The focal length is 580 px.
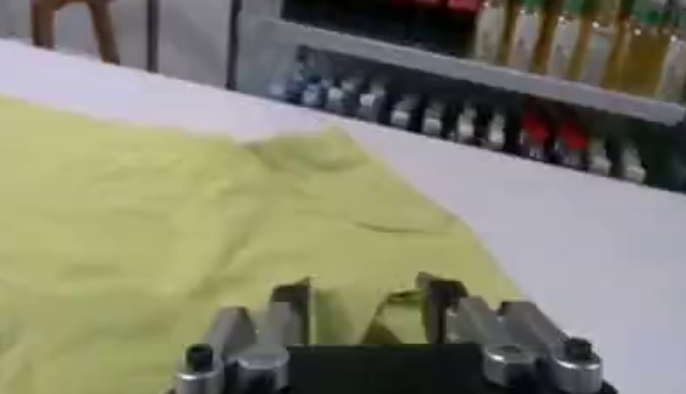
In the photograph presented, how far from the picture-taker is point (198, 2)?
191.8 cm

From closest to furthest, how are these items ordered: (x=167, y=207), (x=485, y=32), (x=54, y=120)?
(x=167, y=207) < (x=54, y=120) < (x=485, y=32)

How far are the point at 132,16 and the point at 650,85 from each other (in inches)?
66.08

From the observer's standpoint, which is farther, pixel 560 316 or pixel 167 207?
pixel 167 207

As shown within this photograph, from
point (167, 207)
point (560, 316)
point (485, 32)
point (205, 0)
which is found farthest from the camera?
point (205, 0)

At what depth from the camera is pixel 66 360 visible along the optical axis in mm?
223

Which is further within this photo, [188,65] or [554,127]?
[188,65]

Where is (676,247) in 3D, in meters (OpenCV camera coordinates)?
(0.227, 0.034, 0.386)

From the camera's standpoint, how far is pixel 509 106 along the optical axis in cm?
139.0

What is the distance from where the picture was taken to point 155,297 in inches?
10.41

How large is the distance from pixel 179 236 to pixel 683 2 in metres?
1.10

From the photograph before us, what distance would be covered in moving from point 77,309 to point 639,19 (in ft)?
3.75

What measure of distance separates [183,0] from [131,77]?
5.012 feet

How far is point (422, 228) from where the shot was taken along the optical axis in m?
0.35

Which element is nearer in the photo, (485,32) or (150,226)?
(150,226)

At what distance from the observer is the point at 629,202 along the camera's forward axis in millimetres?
448

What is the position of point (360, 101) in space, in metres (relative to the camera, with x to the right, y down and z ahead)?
(0.039, -0.215, 1.285)

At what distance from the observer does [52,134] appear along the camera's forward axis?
0.41 metres

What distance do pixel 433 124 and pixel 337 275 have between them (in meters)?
1.00

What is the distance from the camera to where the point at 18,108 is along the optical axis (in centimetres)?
44.0

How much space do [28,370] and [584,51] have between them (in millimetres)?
1134

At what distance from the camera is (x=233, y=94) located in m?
0.54

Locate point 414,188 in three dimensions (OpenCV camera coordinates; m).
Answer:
(0.050, -0.006, 0.404)
